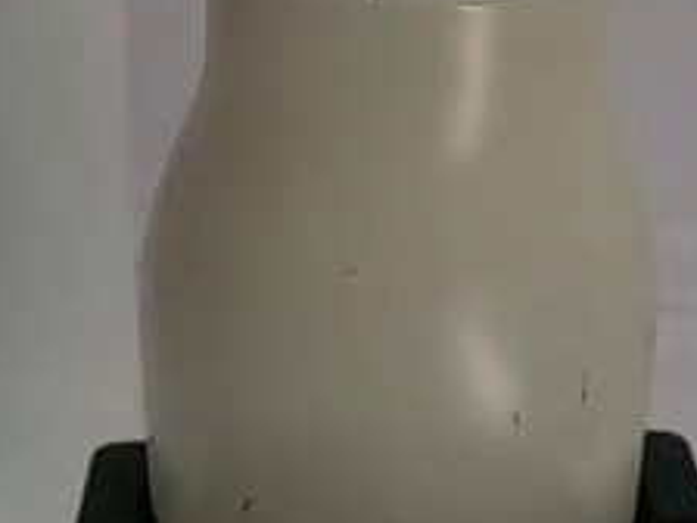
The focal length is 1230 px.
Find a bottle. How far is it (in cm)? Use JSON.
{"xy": [399, 303], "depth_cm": 13.5}
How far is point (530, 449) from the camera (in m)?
0.140
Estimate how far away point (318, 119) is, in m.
0.133
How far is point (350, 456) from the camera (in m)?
0.139
